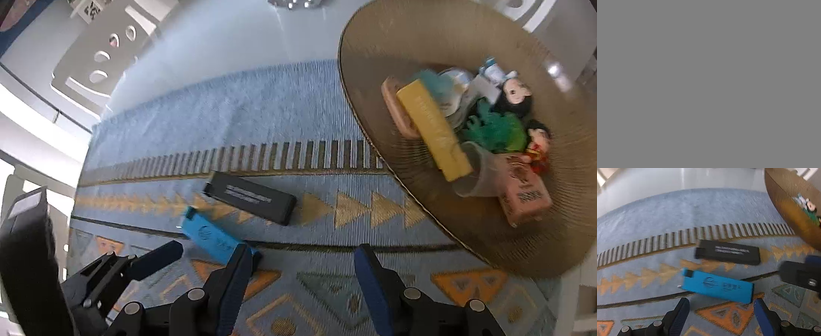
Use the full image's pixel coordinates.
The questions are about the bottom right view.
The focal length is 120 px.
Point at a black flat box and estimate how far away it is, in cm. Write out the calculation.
Pixel: (727, 254)
Endpoints: (695, 248), (760, 256)
Size in the image = sqrt((760 - 695)**2 + (256 - 248)**2) = 65 px
Real size ~ 8.0 cm
Depth = focal length * real size / size in the image = 120 * 8.0 / 65 = 14.8 cm
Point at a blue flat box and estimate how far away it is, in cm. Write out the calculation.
Pixel: (718, 287)
Endpoints: (683, 278), (752, 294)
Size in the image = sqrt((752 - 683)**2 + (294 - 278)**2) = 71 px
Real size ~ 7.6 cm
Depth = focal length * real size / size in the image = 120 * 7.6 / 71 = 12.8 cm
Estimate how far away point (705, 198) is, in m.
0.185
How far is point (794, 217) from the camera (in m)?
0.137
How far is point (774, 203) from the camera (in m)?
0.171
